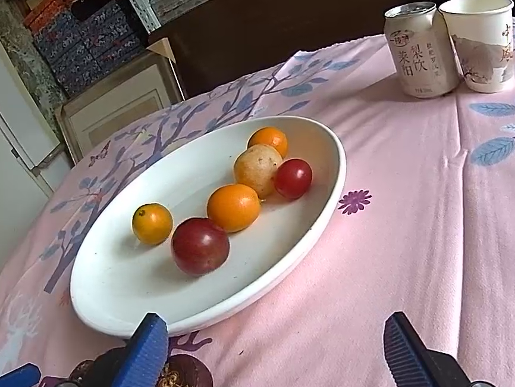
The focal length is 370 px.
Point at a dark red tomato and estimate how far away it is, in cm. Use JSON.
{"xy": [200, 246], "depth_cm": 24.5}
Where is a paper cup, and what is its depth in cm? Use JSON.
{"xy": [480, 40], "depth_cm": 25.9}
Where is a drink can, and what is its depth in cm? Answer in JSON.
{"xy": [417, 49], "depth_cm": 29.9}
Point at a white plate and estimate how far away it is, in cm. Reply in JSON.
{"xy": [214, 312], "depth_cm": 19.3}
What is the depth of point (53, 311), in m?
0.334
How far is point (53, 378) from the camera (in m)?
0.257
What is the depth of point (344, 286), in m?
0.218
